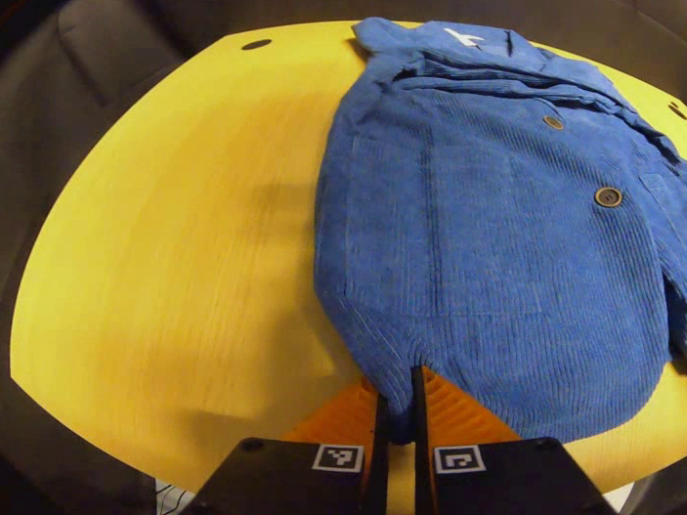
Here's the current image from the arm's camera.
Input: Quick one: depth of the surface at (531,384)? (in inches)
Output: 5
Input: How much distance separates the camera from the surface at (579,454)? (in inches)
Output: 4
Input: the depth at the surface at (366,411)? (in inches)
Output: 4
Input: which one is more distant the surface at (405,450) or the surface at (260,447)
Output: surface at (405,450)
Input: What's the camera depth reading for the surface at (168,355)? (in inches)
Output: 7
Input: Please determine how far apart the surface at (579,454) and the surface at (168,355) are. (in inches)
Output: 10
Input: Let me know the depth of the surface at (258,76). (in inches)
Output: 13
